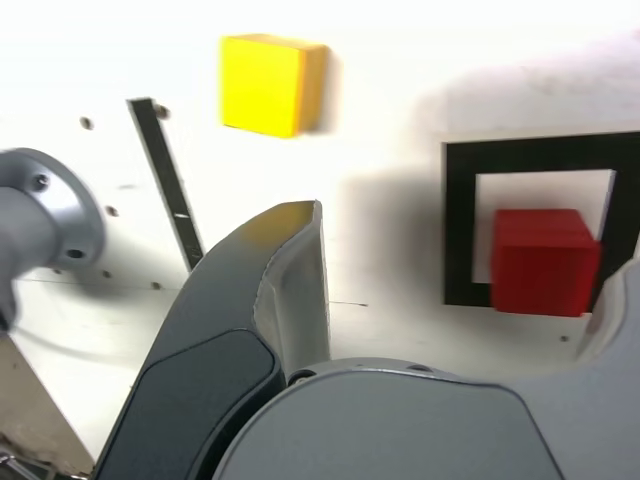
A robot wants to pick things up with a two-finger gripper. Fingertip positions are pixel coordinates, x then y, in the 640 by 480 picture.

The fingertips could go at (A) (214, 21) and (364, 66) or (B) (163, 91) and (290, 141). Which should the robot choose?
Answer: A

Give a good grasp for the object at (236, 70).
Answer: [[272, 10], [286, 142]]

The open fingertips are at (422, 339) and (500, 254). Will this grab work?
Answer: No

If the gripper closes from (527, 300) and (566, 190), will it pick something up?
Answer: Yes

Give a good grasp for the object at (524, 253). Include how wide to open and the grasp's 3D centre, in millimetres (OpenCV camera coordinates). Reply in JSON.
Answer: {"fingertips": [[484, 296], [590, 188]], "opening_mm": 80, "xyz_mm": [116, 4, 208]}

